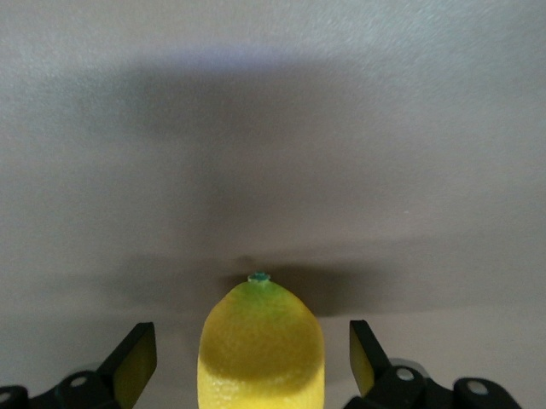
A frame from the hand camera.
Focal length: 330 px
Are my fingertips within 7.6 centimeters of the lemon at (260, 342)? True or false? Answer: True
